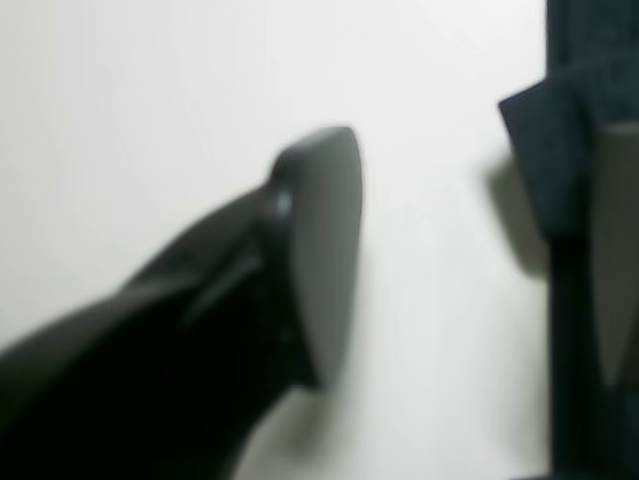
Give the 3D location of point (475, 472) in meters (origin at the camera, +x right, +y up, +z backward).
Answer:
(0.040, -0.060, -0.158)

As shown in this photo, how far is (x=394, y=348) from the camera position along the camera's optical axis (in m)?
0.160

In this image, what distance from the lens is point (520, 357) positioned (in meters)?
0.150

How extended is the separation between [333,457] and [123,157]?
3.66 inches

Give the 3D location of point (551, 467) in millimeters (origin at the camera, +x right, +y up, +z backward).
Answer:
(54, -54, -139)

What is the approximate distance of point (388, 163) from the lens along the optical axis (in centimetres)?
15.3

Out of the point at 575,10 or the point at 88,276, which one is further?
the point at 88,276

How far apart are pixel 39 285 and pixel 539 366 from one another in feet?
0.428

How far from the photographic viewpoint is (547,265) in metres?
0.144

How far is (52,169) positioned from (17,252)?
0.024m

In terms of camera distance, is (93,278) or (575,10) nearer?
(575,10)

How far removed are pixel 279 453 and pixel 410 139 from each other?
89mm

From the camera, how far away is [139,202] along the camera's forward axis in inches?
6.87

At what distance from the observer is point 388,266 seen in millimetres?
157

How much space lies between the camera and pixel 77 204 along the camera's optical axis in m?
0.180

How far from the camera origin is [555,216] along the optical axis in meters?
0.120

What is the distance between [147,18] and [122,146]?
1.26 inches

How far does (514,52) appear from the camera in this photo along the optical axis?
0.461ft

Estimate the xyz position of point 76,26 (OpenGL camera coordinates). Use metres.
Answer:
(-0.058, 0.053, -0.173)

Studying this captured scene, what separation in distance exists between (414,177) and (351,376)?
0.175 ft

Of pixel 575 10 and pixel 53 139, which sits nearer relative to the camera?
pixel 575 10
